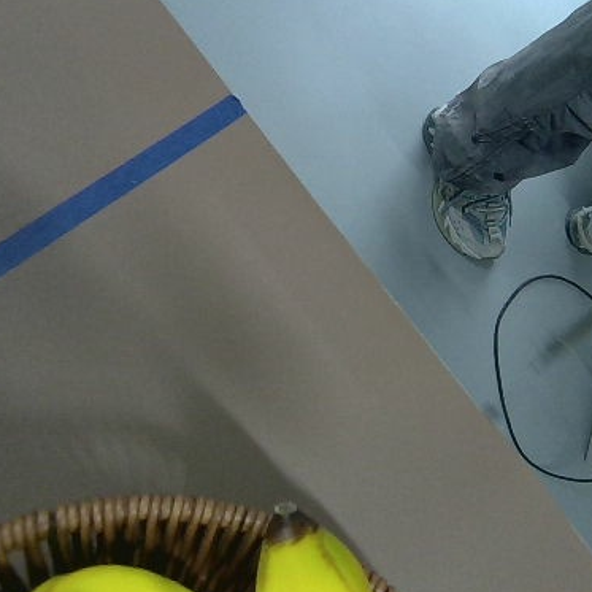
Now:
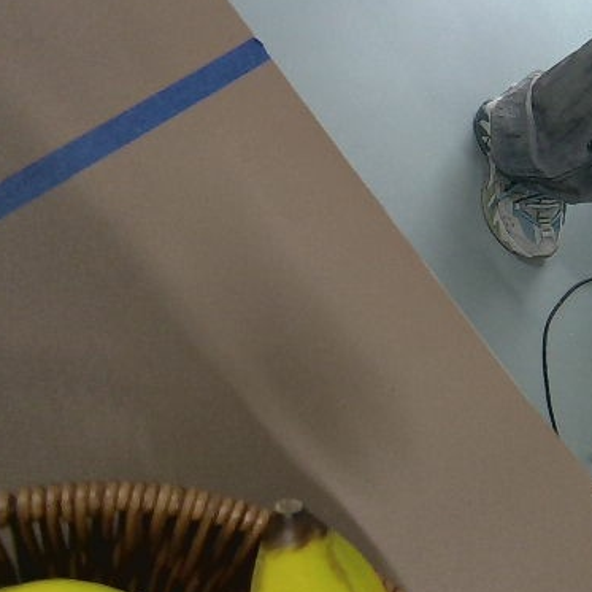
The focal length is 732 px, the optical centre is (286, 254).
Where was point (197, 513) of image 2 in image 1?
[206, 518]
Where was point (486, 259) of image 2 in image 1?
[438, 262]
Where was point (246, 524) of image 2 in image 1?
[247, 525]
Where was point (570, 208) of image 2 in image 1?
[515, 210]
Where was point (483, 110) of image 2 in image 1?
[431, 117]
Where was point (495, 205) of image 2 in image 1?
[446, 209]
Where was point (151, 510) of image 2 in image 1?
[167, 517]
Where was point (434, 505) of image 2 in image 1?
[400, 502]
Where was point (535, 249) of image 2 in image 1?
[484, 251]
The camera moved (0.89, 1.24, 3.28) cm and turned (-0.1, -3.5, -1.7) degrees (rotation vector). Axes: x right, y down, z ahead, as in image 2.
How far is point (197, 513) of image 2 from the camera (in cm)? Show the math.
Match in image 1: (206, 518)
Lens distortion: small
With the camera's turn undone = (206, 518) rotated by (0.1, 3.5, 1.7) degrees = (243, 513)
Disparity in x = 243 − 197 = 46 px
Pixels from centre = 243 − 286 = -43 px
Depth = (focal length × move right − pixels from centre × move ahead) ÷ disparity = (732 × 0.89 − (-43) × 3.28) ÷ 46 = (651.48 − (-141.04)) ÷ 46 = 792.52 ÷ 46 = 17.2 cm
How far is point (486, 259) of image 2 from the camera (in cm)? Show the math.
Match in image 1: (438, 262)
Lens distortion: small
With the camera's turn undone = (438, 262) rotated by (0.1, 3.5, 1.7) degrees = (485, 266)
Disparity in y = 266 − 259 = 7 px, too small to triangulate
Depth ≈ 120.8 cm
